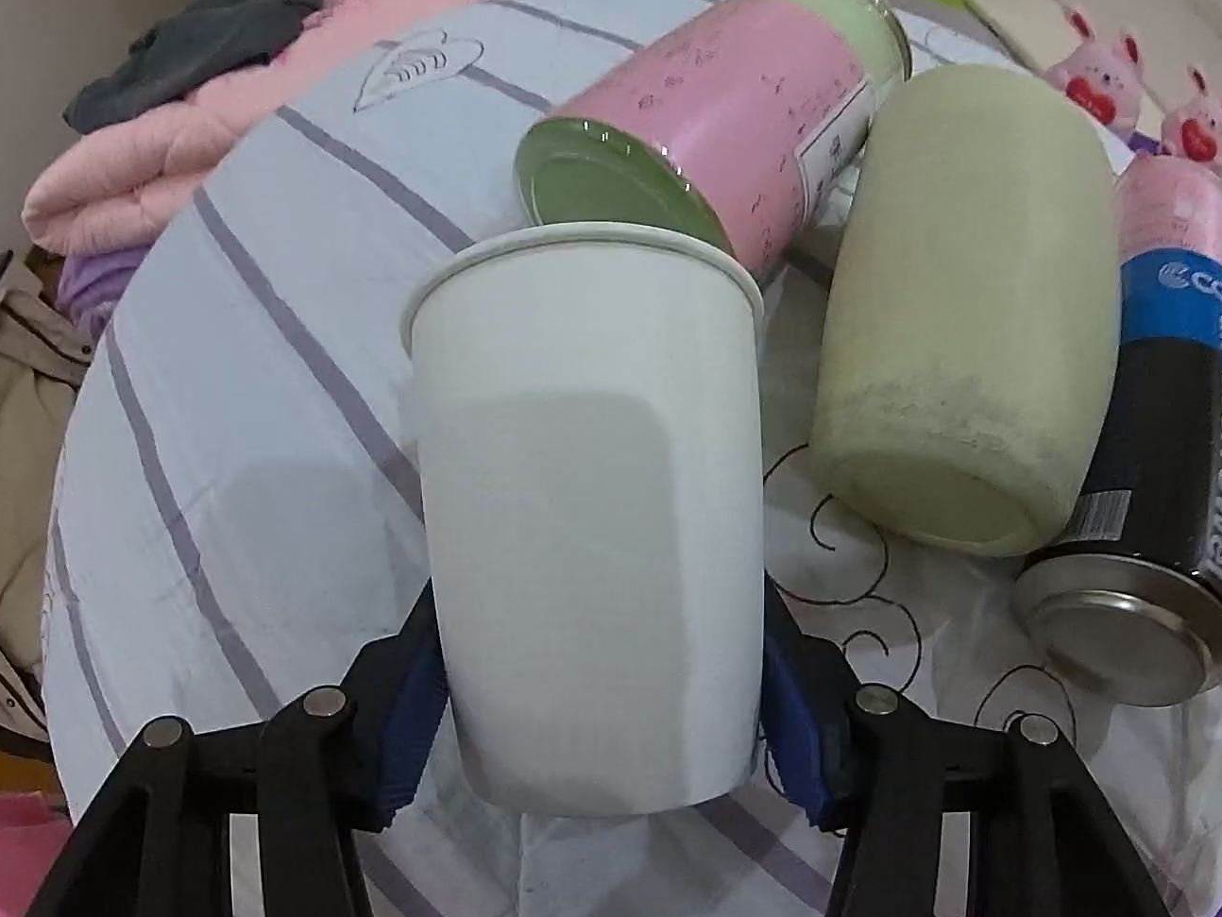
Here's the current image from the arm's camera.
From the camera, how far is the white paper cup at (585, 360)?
Depth: 8.1 cm.

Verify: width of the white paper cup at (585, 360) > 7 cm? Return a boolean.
False

